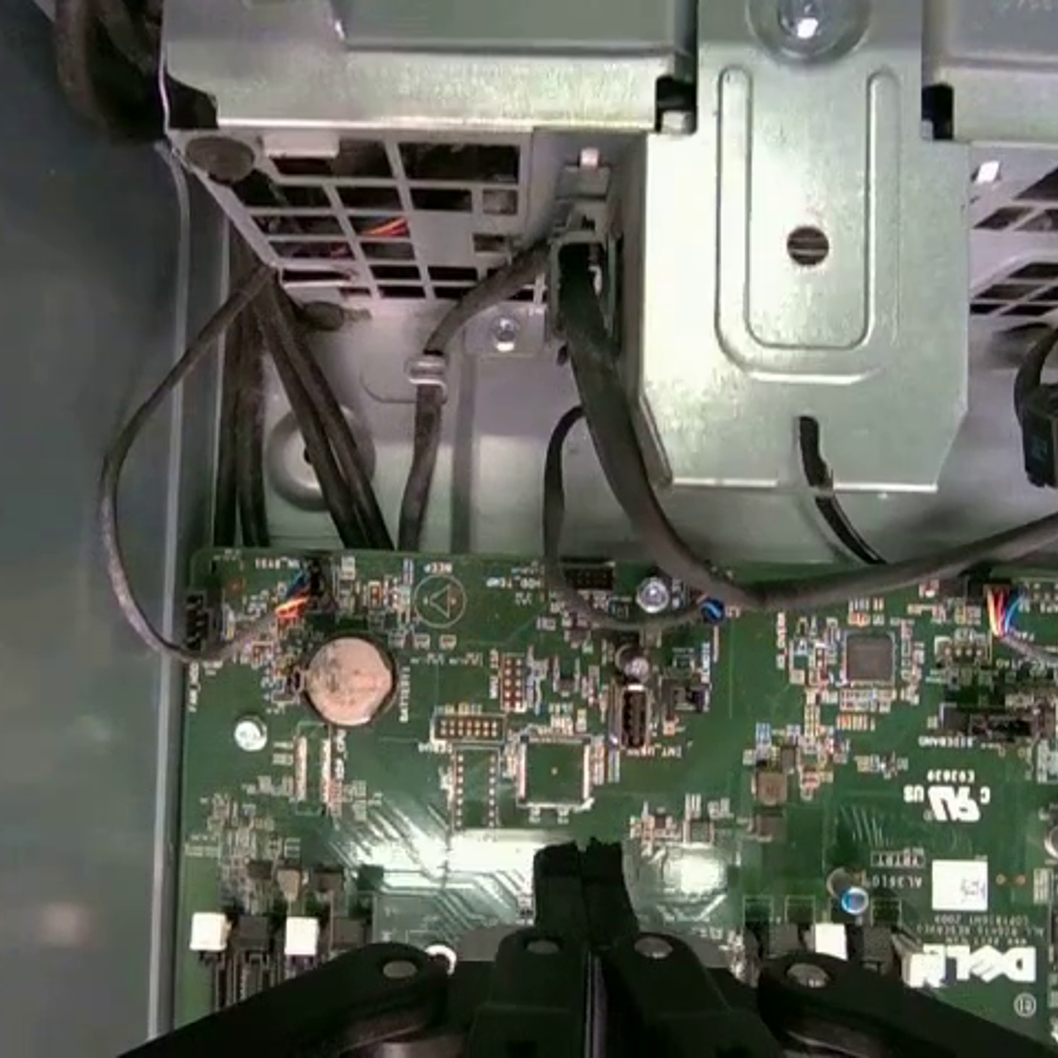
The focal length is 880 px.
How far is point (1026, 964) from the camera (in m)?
0.203
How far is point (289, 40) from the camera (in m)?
0.131
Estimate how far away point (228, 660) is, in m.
0.208
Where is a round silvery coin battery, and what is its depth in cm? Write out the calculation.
Location: (349, 679)
Endpoints: (317, 711), (381, 648)
Span in pixels = sqrt((381 - 317)^2 + (711 - 648)^2) = 90 px
True span: about 2.1 cm
Depth = focal length * true span / span in pixels = 880 * 2.1 / 90 = 20.5 cm
